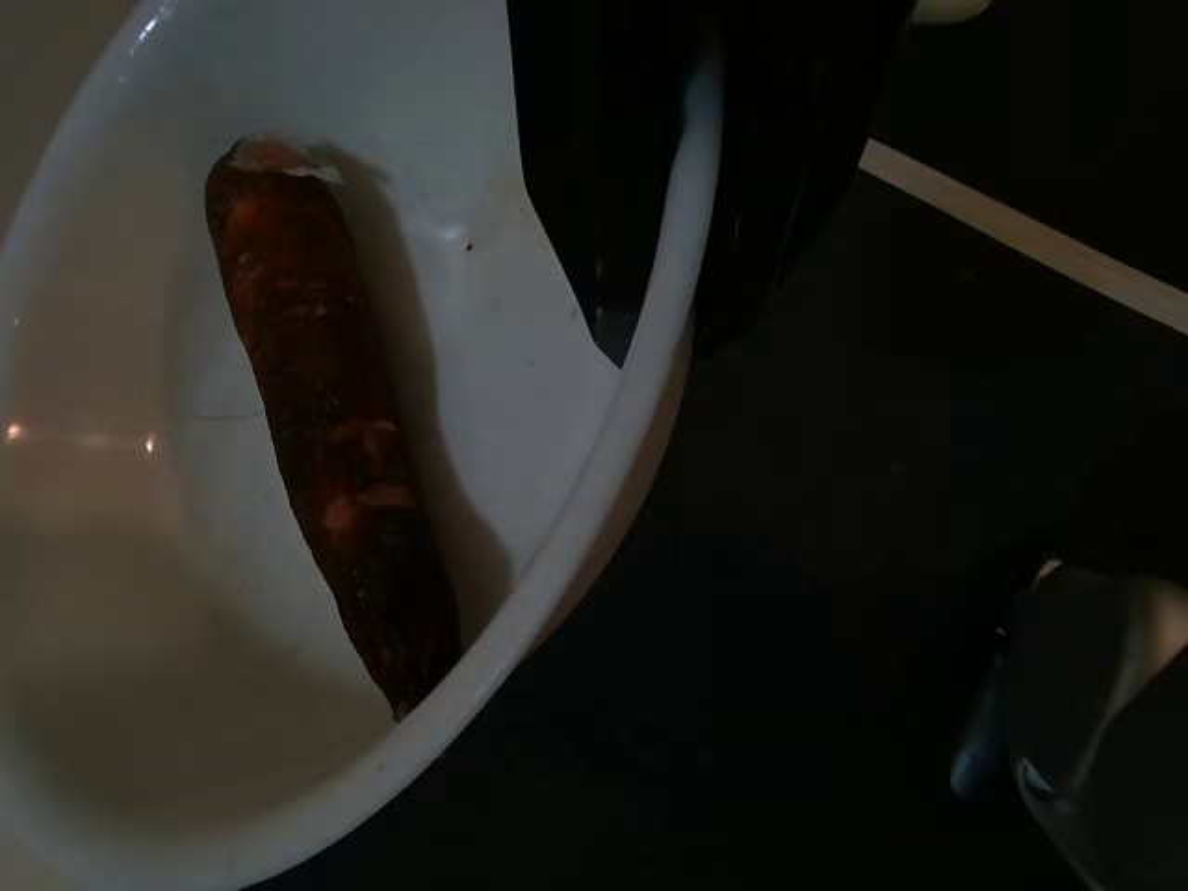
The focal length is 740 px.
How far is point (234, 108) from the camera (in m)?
0.157
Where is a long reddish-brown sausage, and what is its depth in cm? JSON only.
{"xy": [336, 448], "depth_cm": 12.0}
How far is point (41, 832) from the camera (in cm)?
10.6
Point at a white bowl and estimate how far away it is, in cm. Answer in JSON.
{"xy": [114, 613], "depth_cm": 14.8}
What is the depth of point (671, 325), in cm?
6.7
